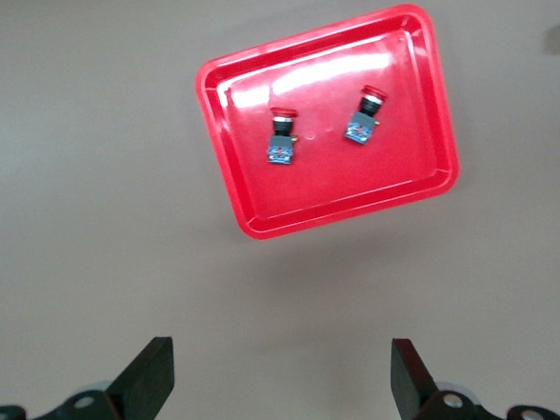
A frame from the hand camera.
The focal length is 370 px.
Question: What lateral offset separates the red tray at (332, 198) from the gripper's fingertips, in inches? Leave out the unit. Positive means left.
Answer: -1.9

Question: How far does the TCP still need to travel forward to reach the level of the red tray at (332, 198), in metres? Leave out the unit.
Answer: 0.408

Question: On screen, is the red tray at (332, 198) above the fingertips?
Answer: yes

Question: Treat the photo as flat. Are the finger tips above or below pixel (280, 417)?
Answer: above

